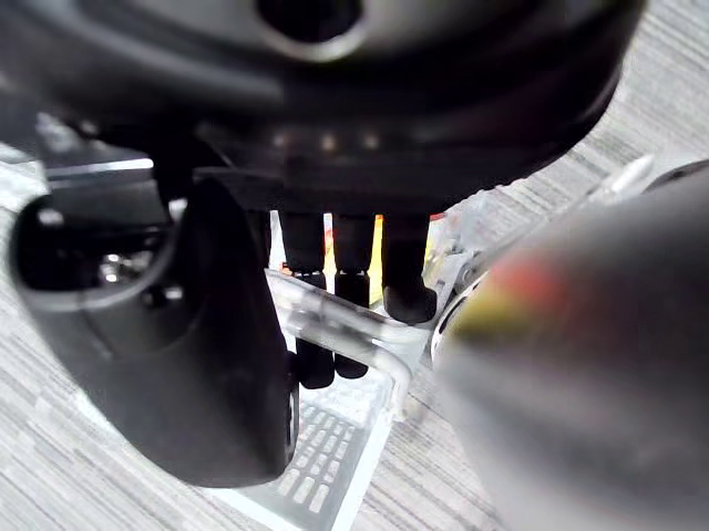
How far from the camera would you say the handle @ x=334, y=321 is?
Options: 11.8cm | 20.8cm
11.8cm
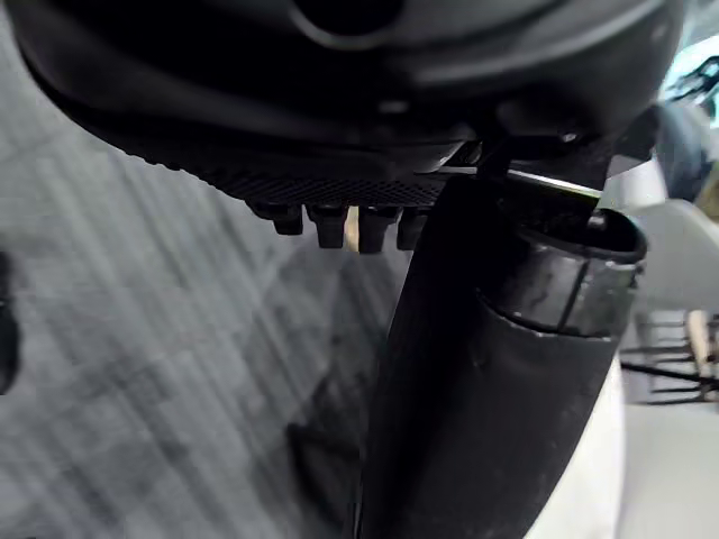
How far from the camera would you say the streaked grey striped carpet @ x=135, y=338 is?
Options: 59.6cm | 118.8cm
59.6cm
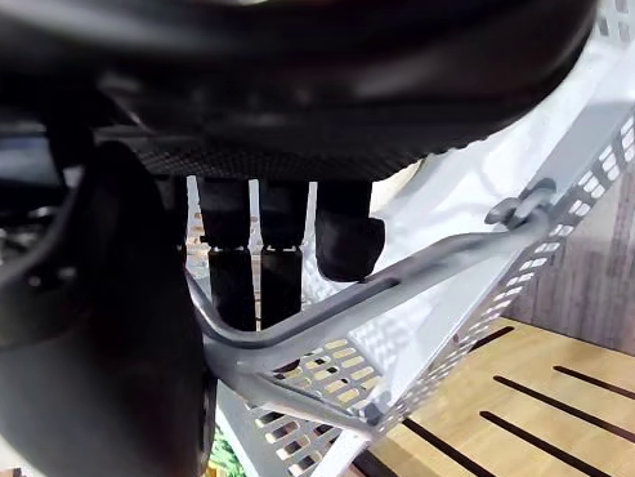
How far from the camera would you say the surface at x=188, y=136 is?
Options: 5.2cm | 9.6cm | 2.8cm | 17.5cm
5.2cm
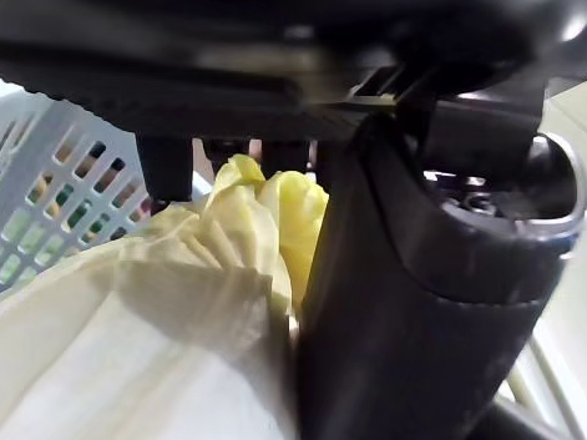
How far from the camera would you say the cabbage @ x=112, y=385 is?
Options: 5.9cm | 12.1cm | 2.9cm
5.9cm
